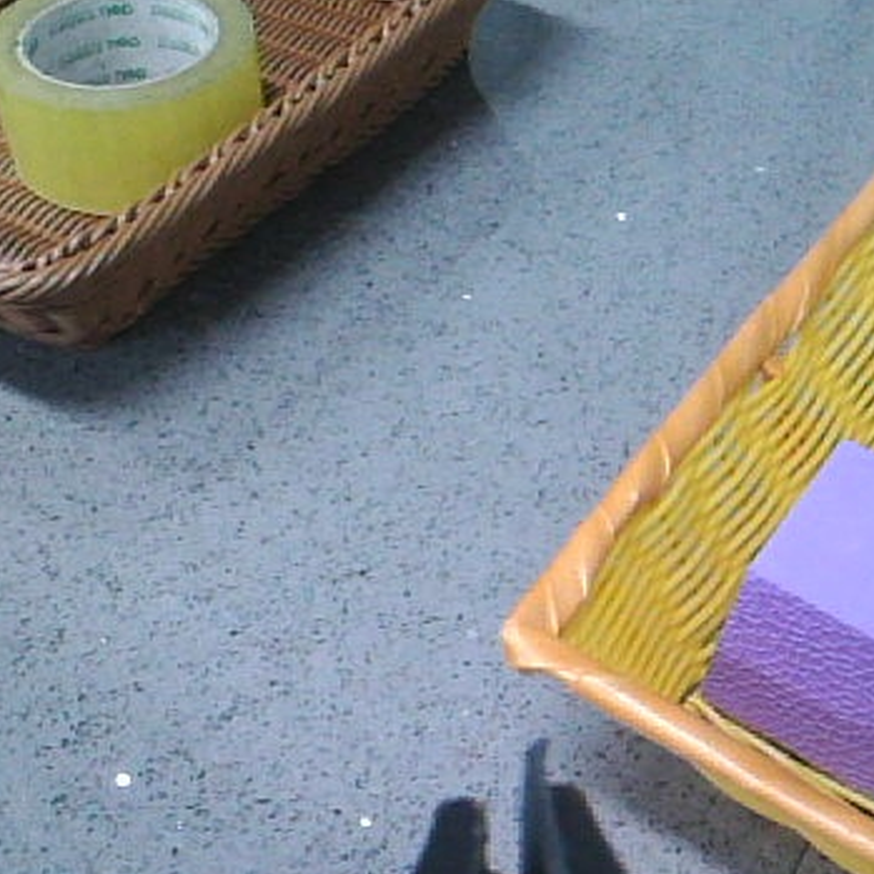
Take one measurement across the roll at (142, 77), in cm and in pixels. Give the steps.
Actual span ≈ 10.6 cm
Endpoints: (4, 126), (254, 38)
Apparent span = sqrt((254 - 4)^2 + (126 - 38)^2) = 265 px
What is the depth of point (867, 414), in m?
0.425
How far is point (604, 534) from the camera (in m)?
0.328
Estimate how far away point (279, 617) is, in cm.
40.0
